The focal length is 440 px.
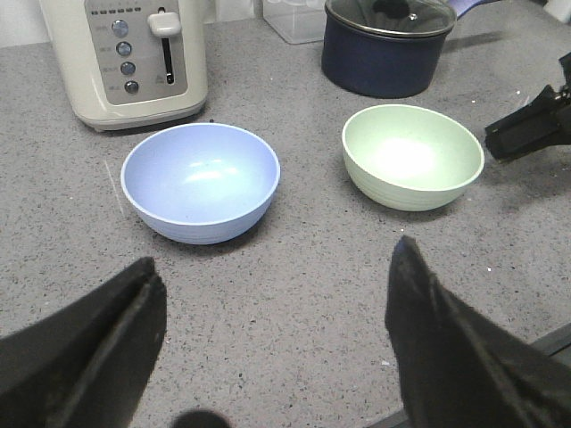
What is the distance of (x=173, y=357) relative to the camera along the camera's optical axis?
31.5 cm

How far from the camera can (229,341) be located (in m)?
0.33

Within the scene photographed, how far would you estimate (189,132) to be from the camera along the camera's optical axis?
42.4cm

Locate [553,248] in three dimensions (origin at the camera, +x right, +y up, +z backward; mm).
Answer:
(247, -48, -410)

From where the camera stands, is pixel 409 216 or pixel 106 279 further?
pixel 409 216

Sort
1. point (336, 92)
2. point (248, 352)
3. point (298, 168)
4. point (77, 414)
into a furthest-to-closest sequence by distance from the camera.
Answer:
1. point (336, 92)
2. point (298, 168)
3. point (248, 352)
4. point (77, 414)

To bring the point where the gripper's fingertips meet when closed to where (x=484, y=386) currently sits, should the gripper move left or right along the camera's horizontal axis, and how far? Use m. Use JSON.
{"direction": "right", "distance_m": 0.032}

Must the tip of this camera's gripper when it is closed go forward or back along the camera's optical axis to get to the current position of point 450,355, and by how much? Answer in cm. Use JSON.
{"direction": "back", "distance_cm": 3.1}

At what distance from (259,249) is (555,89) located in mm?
509

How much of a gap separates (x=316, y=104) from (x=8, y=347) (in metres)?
0.52

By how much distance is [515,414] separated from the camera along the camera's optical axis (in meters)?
0.06

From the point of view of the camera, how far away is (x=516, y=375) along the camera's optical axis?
0.222 feet

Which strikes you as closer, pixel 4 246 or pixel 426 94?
pixel 4 246

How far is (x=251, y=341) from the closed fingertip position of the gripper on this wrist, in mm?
224

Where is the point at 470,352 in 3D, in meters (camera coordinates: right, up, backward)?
(0.032, -0.027, -0.077)

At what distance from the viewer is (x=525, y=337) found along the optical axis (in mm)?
342

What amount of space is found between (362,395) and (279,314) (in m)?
0.08

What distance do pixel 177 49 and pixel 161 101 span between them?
0.06m

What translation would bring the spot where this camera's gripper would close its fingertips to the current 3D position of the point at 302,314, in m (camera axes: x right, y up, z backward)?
(0.013, -0.060, -0.228)

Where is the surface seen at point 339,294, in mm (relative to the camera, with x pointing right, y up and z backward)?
(44, -81, -360)

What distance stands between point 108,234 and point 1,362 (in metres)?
0.35

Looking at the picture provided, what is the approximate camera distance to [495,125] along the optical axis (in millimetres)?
432

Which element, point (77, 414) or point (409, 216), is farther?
point (409, 216)

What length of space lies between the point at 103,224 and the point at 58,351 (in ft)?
1.18

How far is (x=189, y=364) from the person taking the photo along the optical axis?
31.2cm

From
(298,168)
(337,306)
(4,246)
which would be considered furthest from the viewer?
(298,168)

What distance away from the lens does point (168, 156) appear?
41.9 cm
